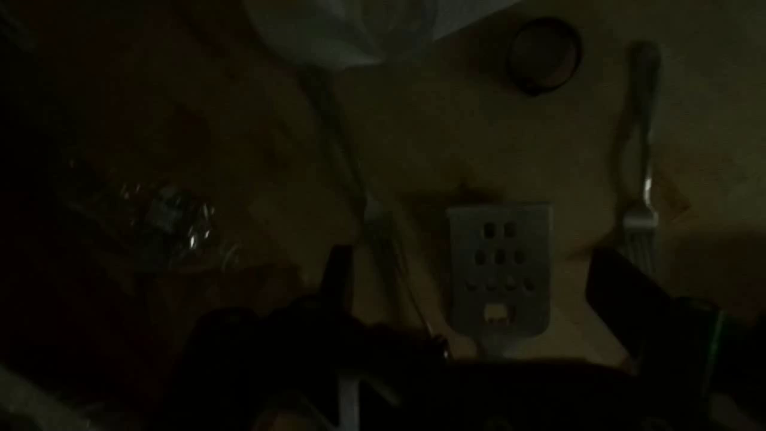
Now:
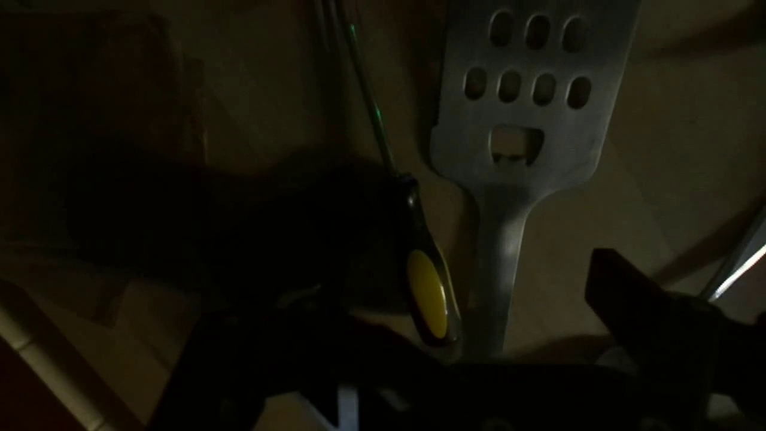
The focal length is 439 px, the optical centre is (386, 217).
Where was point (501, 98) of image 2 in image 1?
[487, 289]
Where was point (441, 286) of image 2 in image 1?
hidden
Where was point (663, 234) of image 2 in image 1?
[598, 356]
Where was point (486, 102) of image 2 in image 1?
[479, 291]
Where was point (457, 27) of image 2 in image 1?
[456, 256]
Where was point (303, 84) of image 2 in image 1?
[375, 290]
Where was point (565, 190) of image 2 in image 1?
[534, 336]
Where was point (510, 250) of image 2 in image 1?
hidden
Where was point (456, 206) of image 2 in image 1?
[471, 350]
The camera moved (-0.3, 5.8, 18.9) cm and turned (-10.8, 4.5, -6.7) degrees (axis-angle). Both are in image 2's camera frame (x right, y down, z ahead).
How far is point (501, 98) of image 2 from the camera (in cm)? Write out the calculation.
Same point in image 1: (487, 289)
Lens distortion: small
With the camera's turn undone = (487, 289) rotated by (10.8, -4.5, 6.7) degrees = (446, 214)
Disparity in y = 214 - 98 = 116 px
Pixels from centre = 214 - 217 = -3 px
Depth = (focal length * move down - pixels from centre * move ahead) / disparity = (439 * 5.8 - (-3) * 18.9) / 116 = (2546.2 - (-56.7)) / 116 = 2602.9 / 116 = 22.4 cm
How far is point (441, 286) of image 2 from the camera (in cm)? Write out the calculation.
Same point in image 1: hidden, so can't triangulate
Depth by eye: about 22.9 cm
